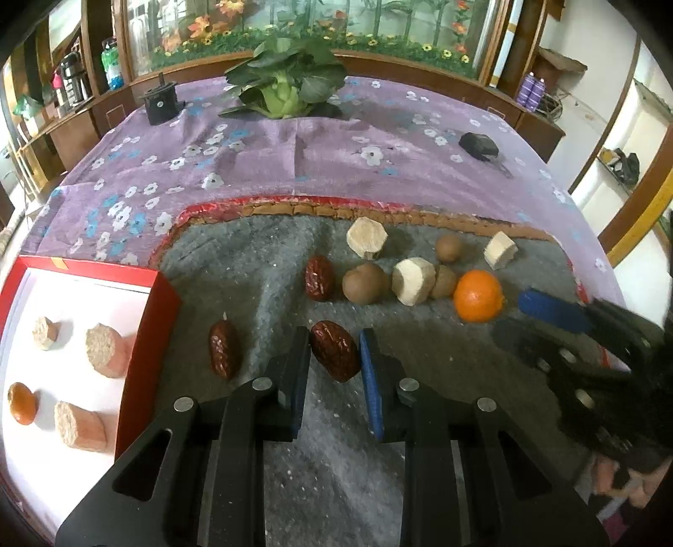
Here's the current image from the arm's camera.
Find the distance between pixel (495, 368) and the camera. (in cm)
13.9
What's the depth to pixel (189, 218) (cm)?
17.7
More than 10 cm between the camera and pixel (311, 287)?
Yes.
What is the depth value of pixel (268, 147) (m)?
0.251
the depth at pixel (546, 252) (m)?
0.195
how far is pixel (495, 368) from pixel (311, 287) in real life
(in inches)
5.2
